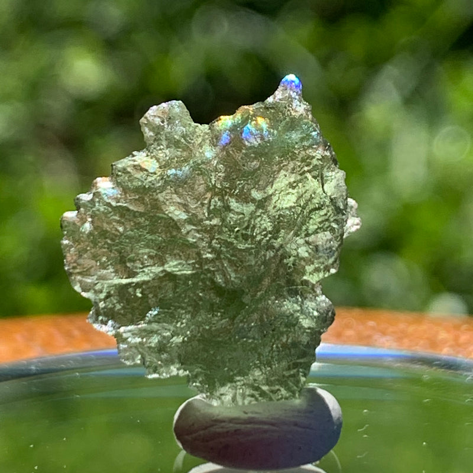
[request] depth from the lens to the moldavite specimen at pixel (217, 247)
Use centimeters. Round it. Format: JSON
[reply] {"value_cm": 8}
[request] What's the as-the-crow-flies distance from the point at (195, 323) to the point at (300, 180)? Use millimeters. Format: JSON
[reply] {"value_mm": 12}
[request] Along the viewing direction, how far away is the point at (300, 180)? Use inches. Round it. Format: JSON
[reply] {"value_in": 3}
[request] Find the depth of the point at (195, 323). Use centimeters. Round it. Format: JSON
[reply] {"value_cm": 8}
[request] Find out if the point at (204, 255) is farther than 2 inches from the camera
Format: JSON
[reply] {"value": true}
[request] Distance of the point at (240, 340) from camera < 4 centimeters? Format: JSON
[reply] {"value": false}
